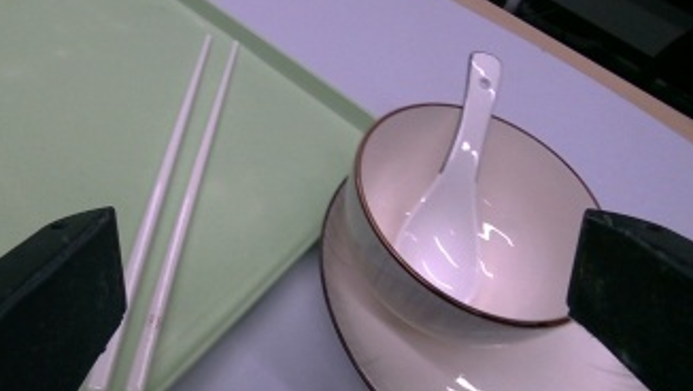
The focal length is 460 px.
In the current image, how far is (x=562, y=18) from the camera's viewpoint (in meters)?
1.639

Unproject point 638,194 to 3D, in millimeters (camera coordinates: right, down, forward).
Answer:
(214, -1, 358)

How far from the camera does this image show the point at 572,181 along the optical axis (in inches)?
8.89

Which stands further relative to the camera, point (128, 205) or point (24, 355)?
point (128, 205)

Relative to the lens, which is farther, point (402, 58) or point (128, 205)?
point (402, 58)

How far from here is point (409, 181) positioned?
0.773 feet

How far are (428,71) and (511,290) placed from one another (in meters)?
0.210

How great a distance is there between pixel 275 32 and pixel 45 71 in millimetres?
166

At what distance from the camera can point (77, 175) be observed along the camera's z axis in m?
0.226

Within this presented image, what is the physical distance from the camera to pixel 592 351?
24.6cm

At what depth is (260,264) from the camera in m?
0.225

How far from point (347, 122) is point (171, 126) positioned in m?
0.113

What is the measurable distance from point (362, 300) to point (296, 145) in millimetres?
115

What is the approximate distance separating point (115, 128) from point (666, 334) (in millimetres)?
259

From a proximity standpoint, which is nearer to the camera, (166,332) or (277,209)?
(166,332)

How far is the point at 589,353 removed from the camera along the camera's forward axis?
0.245 meters

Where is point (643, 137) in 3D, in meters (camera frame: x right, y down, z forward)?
(0.249, -0.049, 0.412)

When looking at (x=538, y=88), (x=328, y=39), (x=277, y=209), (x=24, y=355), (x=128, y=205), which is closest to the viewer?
(x=24, y=355)

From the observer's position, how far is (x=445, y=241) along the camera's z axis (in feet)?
0.756

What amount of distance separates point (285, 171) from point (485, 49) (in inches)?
10.22

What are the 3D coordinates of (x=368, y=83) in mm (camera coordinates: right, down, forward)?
(16, -84, 349)

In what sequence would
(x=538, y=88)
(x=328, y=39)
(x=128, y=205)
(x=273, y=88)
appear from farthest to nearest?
(x=538, y=88), (x=328, y=39), (x=273, y=88), (x=128, y=205)

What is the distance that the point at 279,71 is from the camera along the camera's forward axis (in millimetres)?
322
